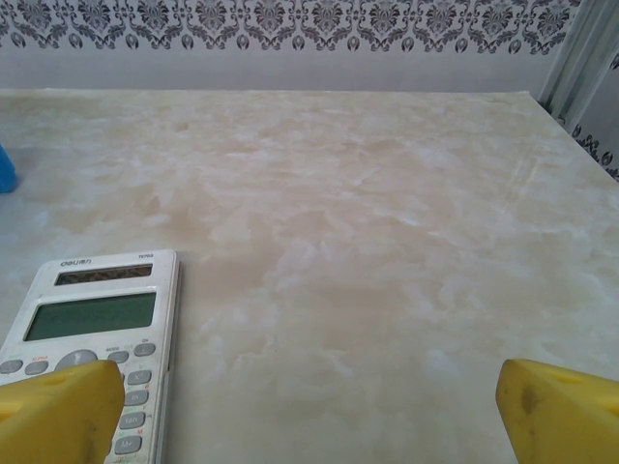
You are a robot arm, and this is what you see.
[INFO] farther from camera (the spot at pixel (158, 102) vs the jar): Not visible
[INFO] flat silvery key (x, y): Flat silvery key not visible
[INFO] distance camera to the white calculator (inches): 7.1
